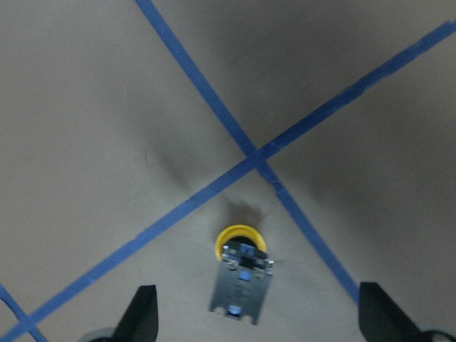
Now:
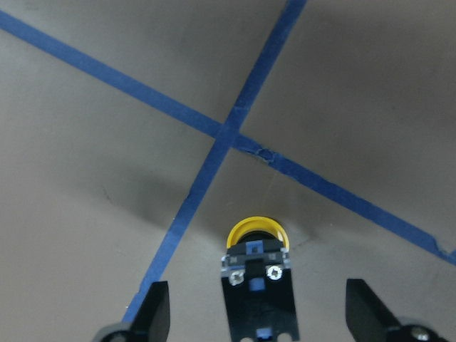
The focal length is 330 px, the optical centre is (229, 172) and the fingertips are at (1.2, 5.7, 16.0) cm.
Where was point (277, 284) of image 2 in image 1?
[258, 281]
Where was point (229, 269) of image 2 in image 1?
[228, 257]
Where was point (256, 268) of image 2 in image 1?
[247, 265]
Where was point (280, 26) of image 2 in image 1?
[331, 103]
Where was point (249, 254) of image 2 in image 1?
[243, 252]
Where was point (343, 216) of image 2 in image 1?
[310, 257]
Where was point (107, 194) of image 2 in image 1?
[146, 156]
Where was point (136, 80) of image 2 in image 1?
[210, 87]
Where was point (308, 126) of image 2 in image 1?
[317, 181]
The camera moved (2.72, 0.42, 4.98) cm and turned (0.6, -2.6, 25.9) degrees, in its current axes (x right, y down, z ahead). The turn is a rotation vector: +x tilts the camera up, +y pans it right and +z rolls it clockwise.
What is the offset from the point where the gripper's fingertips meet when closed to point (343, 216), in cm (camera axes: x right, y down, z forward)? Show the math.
Match in image 1: (310, 257)
Lens distortion: small
Corrected for the turn = (310, 257) rotated by (-0.6, 2.6, -25.9) degrees = (356, 214)
Parallax in x = 356 - 343 = 13 px
Pixels from centre = 356 - 229 = 127 px
Depth = (focal length * move right - pixels from centre * move ahead) / parallax = (330 * 2.72 - 127 * 4.98) / 13 = (897.6 - 632.46) / 13 = 265.14 / 13 = 20.4 cm
Right of the camera = (x - centre x) * depth / focal length = (343 - 229) * 20.4 / 330 = 7.0 cm
Down from the camera = (y - centre y) * depth / focal length = (216 - 172) * 20.4 / 330 = 2.7 cm
Offset = (right, down, depth) - fingertips = (7.0, 2.7, 20.4) - (1.2, 5.7, 16.0) = (5.8, -3.0, 4.4) cm
Between the fingers? no
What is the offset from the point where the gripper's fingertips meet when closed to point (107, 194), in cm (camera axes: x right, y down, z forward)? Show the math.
Match in image 1: (146, 156)
Lens distortion: small
Corrected for the turn = (146, 156) rotated by (-0.6, 2.6, -25.9) degrees = (163, 194)
Parallax in x = 163 - 107 = 56 px
Pixels from centre = 163 - 229 = -66 px
Depth = (focal length * move right - pixels from centre * move ahead) / parallax = (330 * 2.72 - (-66) * 4.98) / 56 = (897.6 - (-328.68)) / 56 = 1226.28 / 56 = 21.9 cm
Right of the camera = (x - centre x) * depth / focal length = (107 - 229) * 21.9 / 330 = -8.1 cm
Down from the camera = (y - centre y) * depth / focal length = (194 - 172) * 21.9 / 330 = 1.5 cm
Offset = (right, down, depth) - fingertips = (-8.1, 1.5, 21.9) - (1.2, 5.7, 16.0) = (-9.3, -4.2, 5.9) cm
Between the fingers? no
